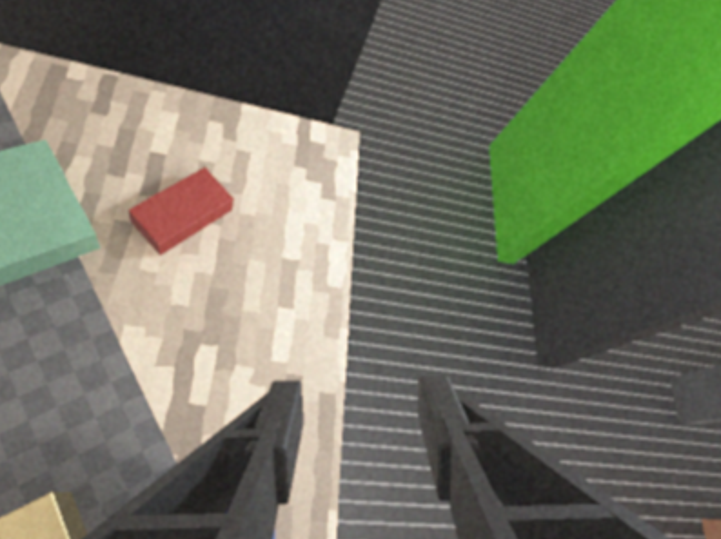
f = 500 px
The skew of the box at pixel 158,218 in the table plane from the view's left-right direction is 45 degrees.
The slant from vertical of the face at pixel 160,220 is 90 degrees.
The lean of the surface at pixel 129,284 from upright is 90 degrees.
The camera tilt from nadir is 30 degrees.
